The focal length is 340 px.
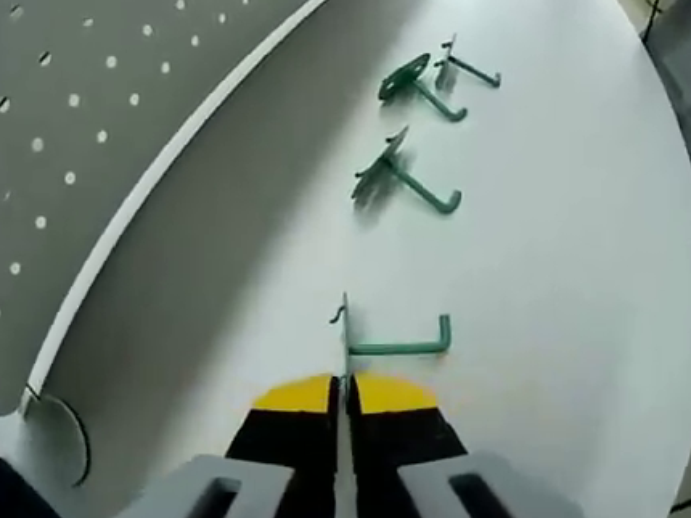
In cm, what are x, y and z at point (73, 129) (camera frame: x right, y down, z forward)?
(-12.2, -5.3, 10.7)

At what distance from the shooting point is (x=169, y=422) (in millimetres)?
124

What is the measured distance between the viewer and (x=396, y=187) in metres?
0.161

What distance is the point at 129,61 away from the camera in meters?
0.118

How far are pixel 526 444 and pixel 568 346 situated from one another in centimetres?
4.7

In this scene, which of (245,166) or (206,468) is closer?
(206,468)

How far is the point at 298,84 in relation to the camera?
0.641 feet

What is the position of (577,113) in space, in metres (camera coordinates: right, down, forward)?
(0.160, -0.093, 0.176)

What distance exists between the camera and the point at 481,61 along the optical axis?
7.78 inches

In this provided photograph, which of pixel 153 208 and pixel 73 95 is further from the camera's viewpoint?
pixel 153 208

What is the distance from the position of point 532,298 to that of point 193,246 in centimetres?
16.1

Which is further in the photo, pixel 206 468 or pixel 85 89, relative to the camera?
pixel 85 89

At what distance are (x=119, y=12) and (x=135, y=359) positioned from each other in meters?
0.163

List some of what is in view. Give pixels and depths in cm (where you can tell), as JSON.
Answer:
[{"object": "perforated mounting plate", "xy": [60, 32]}, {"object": "white worktop", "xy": [574, 226], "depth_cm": 14.7}]

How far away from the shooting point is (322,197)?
162mm

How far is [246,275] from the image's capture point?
14.8 centimetres

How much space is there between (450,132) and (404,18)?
0.136m

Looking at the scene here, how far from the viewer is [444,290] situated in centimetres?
14.1
